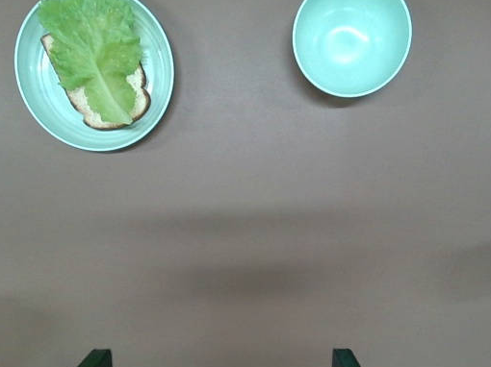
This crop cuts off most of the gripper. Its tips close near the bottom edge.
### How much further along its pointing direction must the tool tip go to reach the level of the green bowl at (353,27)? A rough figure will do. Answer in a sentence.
The fingertips would draw level with the green bowl at (353,27) after a forward move of 12 inches.

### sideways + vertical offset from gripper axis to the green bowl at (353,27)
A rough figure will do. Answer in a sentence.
Pointing the fingers straight at the green bowl at (353,27) calls for a shift of 6 inches right and 11 inches up.

